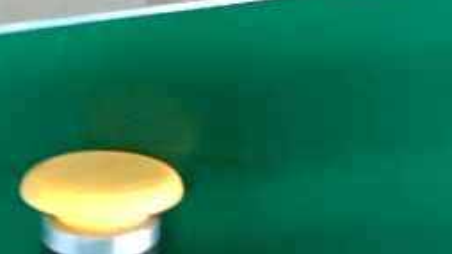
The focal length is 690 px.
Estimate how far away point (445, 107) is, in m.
0.188
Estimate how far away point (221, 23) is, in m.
0.183
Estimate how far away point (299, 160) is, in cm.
18.9
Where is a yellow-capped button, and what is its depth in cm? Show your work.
Position in the image: (100, 192)
Edge pixels: (20, 193), (182, 193)
Size in the image = 182 - 20 = 162 px
Actual size: about 4.1 cm
Distance from the camera = focal length * actual size / size in the image = 690 * 4.1 / 162 = 17.5 cm
